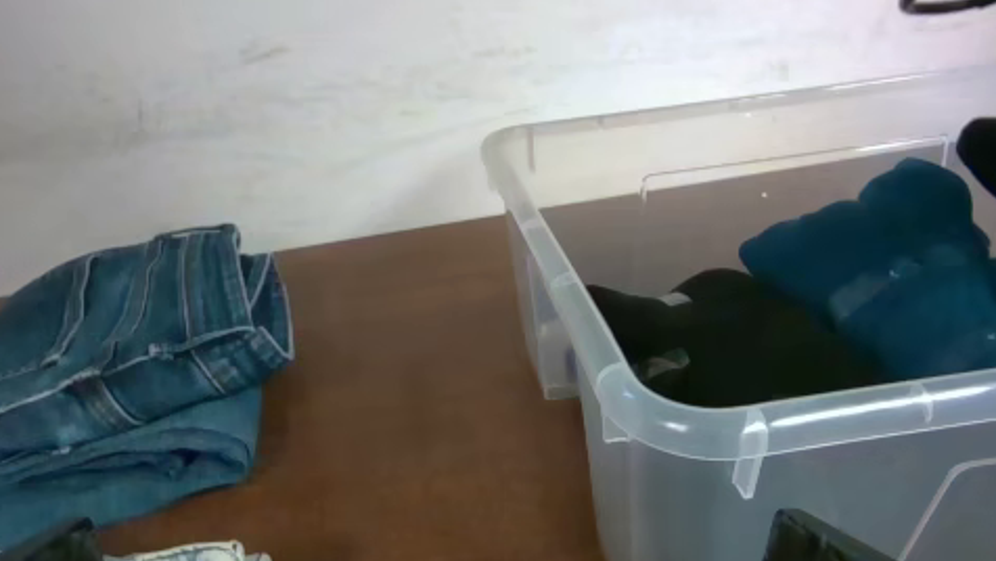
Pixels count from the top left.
Question: So, the container at (951, 463) or the blue garment at (86, 419), which would you say is farther from the gripper's fingertips?
Answer: blue garment

Question: To withdraw sideways from the black garment at (722, 346), should the gripper move to the left or to the right?
Answer: left

Question: Does the container at (951, 463) need to move down or up in the image so that it reaches the black garment at (722, 346)?
Answer: up

Question: Tell me: is the container at (951, 463) closer to or farther from the camera than the black garment at (722, 346)?
Answer: closer

